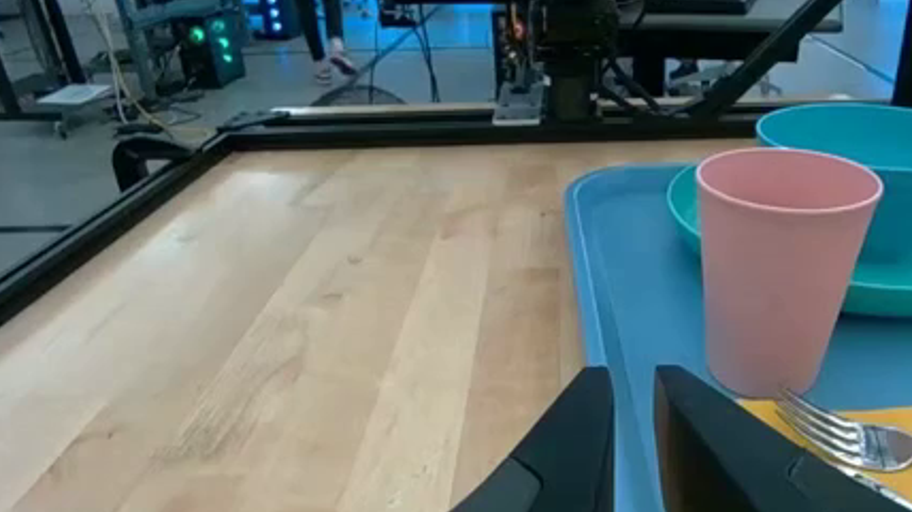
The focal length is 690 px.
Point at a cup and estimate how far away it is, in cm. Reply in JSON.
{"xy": [766, 295], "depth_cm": 32.0}
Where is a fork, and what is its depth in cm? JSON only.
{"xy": [881, 449], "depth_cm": 30.8}
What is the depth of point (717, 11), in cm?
110.2
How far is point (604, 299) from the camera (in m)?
0.45
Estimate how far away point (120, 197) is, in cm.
58.6
